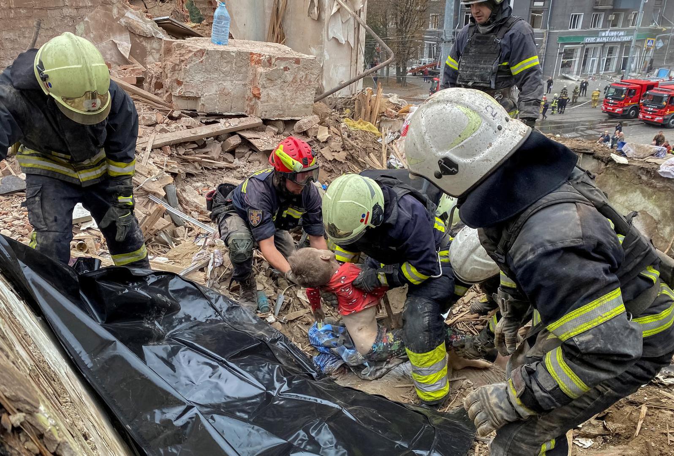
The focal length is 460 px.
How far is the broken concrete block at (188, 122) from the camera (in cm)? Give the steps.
Endpoints: (177, 120), (202, 125)
Real size ≈ 37.3 cm
Size in the image = sqrt((202 - 177)^2 + (125 - 120)^2) = 25 px
Distance = focal length * real size / size in the image = 460 * 37.3 / 25 = 686.3 cm
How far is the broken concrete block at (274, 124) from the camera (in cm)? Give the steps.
Endpoints: (267, 120), (283, 131)
Real size ≈ 30.6 cm
Size in the image = sqrt((283 - 267)^2 + (131 - 120)^2) = 19 px
Distance = focal length * real size / size in the image = 460 * 30.6 / 19 = 740.8 cm
